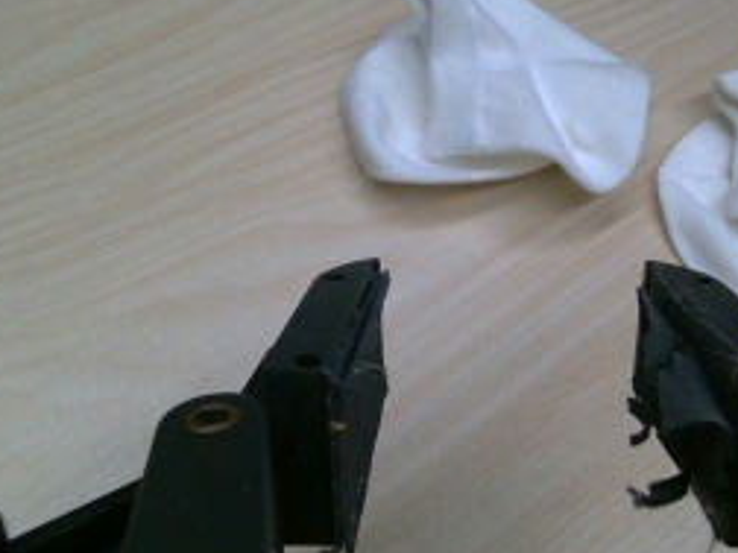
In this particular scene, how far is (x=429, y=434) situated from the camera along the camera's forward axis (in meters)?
0.154

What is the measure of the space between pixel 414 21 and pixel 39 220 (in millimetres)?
133

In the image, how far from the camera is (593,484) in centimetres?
14.8

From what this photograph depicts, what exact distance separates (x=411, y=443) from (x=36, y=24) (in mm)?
180

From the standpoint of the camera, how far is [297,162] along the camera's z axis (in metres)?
0.196

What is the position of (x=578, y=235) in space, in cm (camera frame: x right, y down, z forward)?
(6.4, -1.2, 18.7)

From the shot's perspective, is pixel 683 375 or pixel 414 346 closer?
pixel 683 375

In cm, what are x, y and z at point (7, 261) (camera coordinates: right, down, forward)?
(-9.0, -0.4, 17.4)

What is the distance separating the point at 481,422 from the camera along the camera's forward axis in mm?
155

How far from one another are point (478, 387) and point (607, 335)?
41mm

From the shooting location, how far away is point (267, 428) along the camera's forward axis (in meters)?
0.072

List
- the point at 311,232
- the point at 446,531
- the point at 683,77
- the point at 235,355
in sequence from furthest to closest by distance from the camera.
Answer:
the point at 683,77
the point at 311,232
the point at 235,355
the point at 446,531

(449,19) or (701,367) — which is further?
(449,19)

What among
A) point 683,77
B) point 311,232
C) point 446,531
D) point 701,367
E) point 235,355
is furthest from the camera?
point 683,77

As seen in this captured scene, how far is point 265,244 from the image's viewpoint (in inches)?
7.10

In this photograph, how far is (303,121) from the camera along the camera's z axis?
205 mm

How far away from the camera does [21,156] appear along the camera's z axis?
0.192m

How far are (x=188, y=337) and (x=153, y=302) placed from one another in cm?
1.4

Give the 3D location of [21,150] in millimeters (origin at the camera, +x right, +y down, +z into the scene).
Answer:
(-96, -35, 193)

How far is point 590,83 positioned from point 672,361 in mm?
139

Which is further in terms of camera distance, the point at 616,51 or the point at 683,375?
the point at 616,51

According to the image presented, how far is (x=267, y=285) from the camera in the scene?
17.4cm

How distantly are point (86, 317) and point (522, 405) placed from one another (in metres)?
0.110
